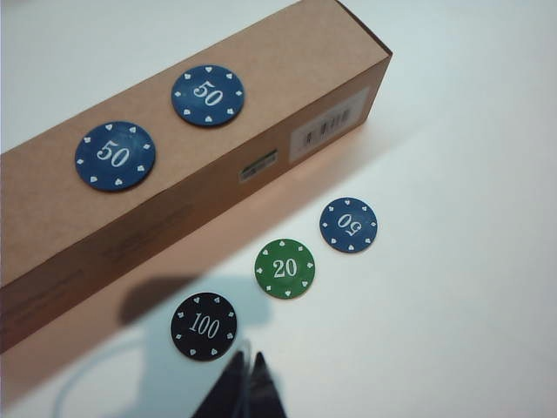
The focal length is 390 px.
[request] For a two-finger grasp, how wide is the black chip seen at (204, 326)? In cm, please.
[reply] 3.9 centimeters, roughly.
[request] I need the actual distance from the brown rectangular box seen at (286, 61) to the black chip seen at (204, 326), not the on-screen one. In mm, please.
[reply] About 164 millimeters.
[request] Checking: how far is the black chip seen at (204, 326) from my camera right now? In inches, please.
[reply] That's 9.4 inches.
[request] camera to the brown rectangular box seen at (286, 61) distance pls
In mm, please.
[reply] Maybe 227 millimeters.
